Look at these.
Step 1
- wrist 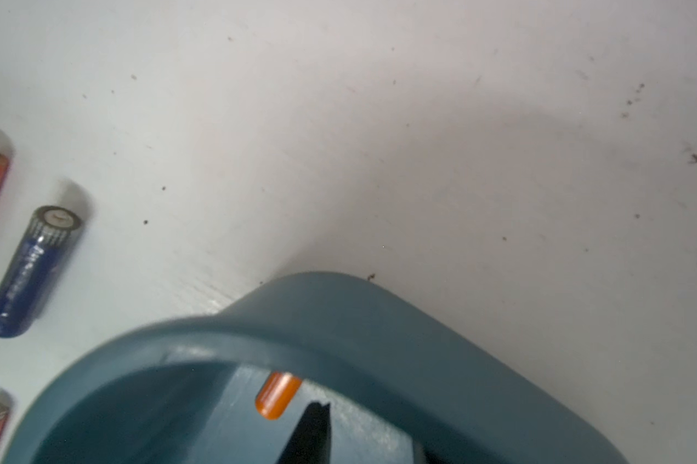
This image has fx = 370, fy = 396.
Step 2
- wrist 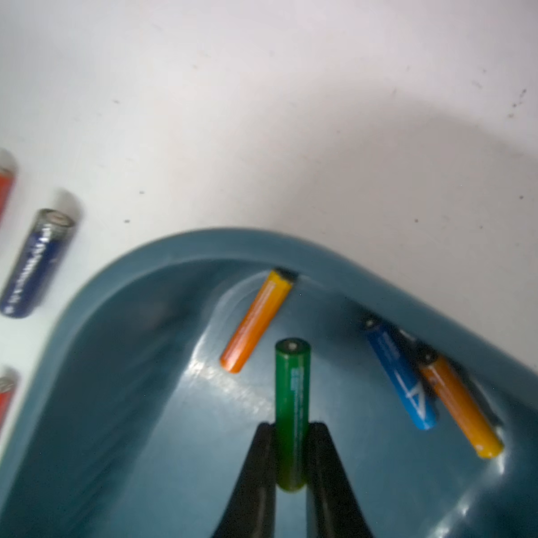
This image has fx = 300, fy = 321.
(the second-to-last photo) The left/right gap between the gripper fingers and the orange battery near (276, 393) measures three centimetres left.
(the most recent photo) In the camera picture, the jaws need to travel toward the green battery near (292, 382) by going up.
